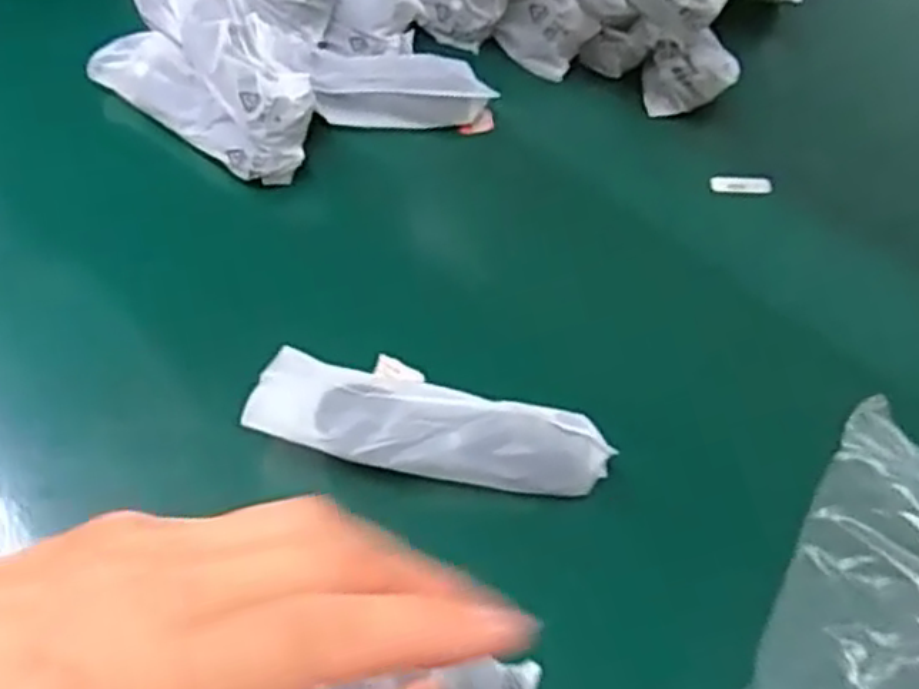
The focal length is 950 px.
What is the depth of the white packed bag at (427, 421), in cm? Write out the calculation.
Edge pixels: (259, 375), (604, 478)
True size: about 15.7 cm
Apparent size = sqrt((604 - 259)^2 + (478 - 375)^2) = 360 px
Depth = focal length * true size / apparent size = 950 * 15.7 / 360 = 41.4 cm
